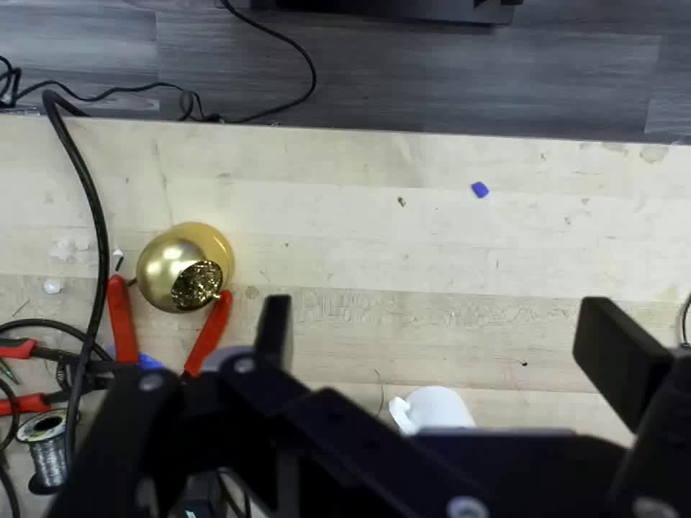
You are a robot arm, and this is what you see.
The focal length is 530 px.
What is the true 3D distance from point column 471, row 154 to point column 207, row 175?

221 millimetres.

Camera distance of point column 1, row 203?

448 millimetres.

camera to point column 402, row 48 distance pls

1285 millimetres.

